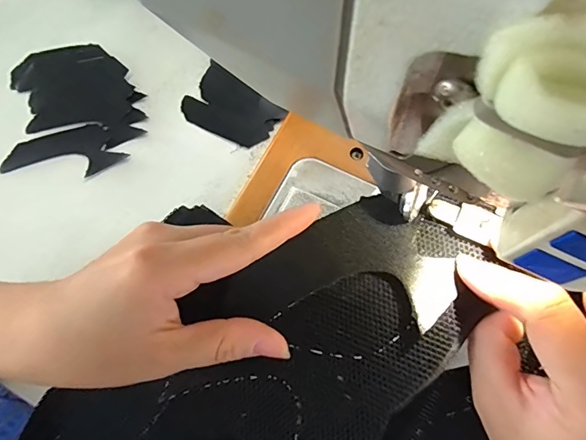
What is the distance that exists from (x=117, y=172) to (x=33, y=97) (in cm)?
14.0

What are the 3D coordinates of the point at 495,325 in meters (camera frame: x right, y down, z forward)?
(0.088, 0.045, 0.188)

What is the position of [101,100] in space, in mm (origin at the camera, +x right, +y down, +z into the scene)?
(-203, -128, 463)

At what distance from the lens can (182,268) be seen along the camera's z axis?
17.6 cm

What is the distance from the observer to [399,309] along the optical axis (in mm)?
196

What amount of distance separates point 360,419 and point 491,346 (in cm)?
6.4

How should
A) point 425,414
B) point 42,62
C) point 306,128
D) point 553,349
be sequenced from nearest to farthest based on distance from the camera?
1. point 553,349
2. point 425,414
3. point 306,128
4. point 42,62

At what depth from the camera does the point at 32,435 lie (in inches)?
11.88

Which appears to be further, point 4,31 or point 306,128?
point 4,31

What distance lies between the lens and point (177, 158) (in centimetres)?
44.2

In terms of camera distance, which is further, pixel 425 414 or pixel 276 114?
pixel 276 114

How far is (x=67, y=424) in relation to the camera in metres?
0.301

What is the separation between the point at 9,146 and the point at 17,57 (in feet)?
0.392

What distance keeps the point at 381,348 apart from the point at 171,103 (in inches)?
14.71

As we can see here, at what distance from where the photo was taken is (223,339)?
0.610ft

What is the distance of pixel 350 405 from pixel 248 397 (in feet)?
0.150

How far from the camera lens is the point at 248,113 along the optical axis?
0.462 m

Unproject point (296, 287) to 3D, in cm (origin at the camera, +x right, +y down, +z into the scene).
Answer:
(0.2, 3.1, 20.4)

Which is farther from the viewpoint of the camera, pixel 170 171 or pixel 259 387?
pixel 170 171

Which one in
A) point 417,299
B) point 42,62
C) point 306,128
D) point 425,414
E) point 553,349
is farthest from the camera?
point 42,62

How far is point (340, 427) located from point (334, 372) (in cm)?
2.3

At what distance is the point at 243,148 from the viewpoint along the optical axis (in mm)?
454

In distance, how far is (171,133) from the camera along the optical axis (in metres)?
0.456
